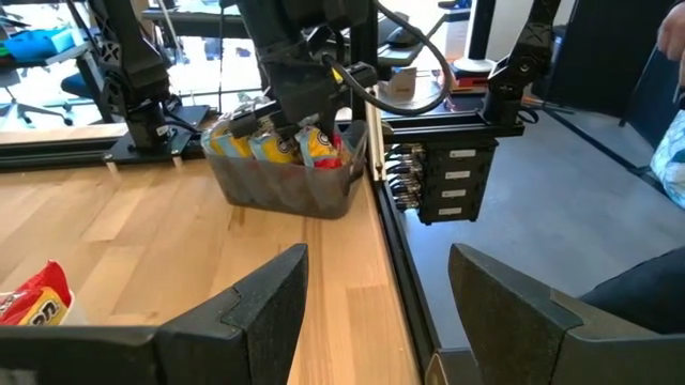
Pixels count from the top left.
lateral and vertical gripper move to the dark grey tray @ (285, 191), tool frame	Left 8.8 centimeters, down 9.0 centimeters
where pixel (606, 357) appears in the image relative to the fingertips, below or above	Below
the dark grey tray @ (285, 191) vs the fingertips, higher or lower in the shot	Higher
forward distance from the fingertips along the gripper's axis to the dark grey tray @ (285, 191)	32.0 centimeters
